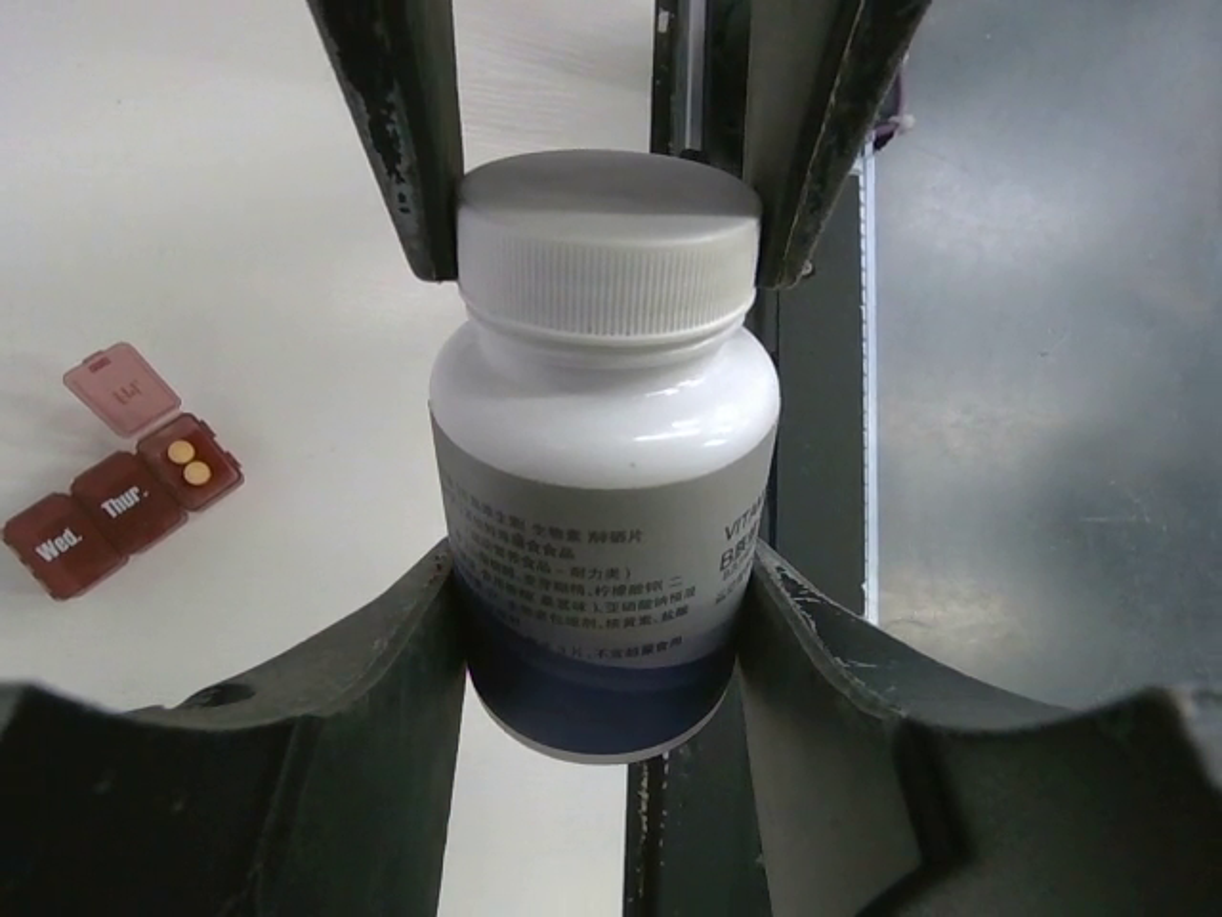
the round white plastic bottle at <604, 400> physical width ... 1.9 inches
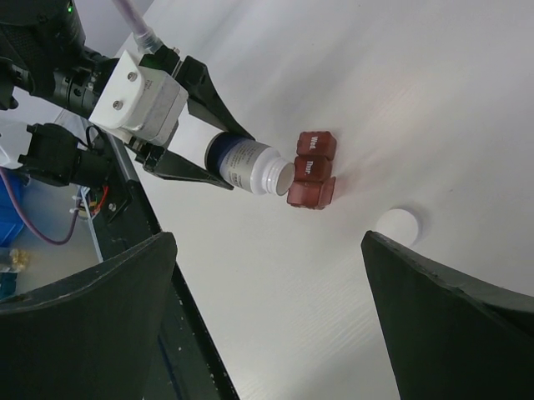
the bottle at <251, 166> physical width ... 1.9 inches
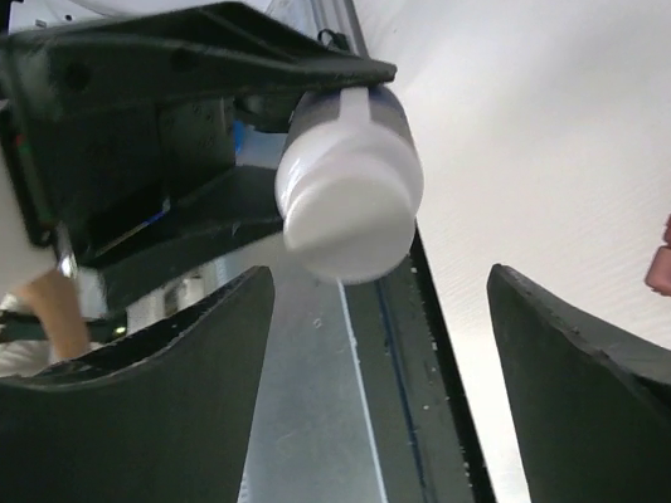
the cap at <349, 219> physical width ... 1.5 inches
